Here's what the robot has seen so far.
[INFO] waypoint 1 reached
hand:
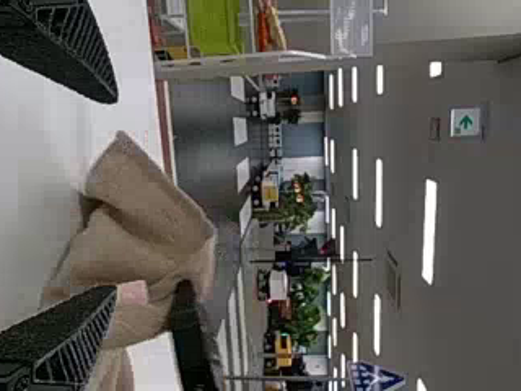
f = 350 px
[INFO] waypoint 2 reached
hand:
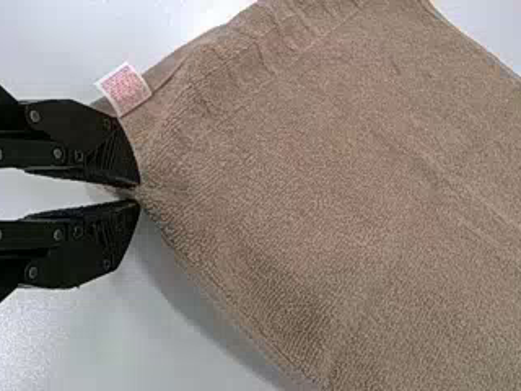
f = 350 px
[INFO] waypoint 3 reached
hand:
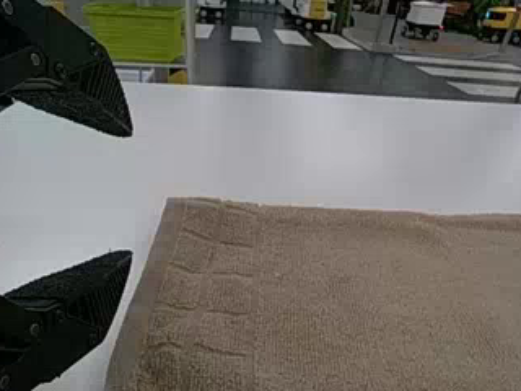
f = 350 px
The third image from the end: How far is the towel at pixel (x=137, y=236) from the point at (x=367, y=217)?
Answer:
7.10 m.
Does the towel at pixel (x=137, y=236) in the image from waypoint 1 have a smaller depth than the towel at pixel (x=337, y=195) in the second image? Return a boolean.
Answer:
False
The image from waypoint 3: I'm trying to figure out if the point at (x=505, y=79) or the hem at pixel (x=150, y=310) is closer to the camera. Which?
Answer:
The hem at pixel (x=150, y=310).
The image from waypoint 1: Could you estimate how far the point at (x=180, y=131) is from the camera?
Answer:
3.50 m.
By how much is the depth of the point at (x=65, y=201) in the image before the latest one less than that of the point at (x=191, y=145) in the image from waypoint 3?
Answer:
0.20 m.
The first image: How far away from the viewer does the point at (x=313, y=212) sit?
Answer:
7.47 m.
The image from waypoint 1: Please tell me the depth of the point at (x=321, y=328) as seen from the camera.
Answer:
7.59 m.
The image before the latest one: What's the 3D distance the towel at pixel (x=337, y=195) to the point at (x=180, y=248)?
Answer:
0.11 m.
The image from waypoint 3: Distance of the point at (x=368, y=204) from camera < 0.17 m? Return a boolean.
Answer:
False
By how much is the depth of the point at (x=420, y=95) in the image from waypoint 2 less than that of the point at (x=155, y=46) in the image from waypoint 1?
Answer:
1.29 m.
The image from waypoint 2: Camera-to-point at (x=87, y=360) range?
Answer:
0.18 m.
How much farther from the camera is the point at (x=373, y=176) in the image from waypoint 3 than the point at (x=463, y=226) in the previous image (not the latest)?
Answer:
0.14 m.
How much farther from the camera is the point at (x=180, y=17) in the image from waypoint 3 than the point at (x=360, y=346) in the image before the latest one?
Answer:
1.12 m.
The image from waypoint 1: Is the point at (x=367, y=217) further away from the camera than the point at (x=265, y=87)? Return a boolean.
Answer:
False
